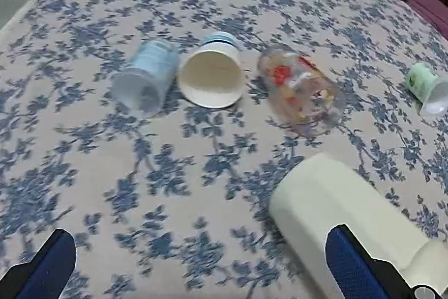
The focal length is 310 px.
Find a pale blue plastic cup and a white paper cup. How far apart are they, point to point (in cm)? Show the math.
Pale blue plastic cup: pixel (146, 80), depth: about 30.7 cm
White paper cup: pixel (212, 76), depth: about 32.9 cm
Difference across the image: about 6.8 cm
Depth difference = 32.9 - 30.7 = 2.2 cm
Distance = sqrt(difference across the image^2 + depth difference^2) = sqrt(6.8^2 + 2.2^2) = 7.1 cm
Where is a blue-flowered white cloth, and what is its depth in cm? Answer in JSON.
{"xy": [111, 163], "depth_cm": 29.2}
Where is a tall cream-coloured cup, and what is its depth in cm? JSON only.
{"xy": [337, 193], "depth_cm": 19.9}
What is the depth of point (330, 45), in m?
0.47
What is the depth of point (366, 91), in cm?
38.7
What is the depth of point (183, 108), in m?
0.35
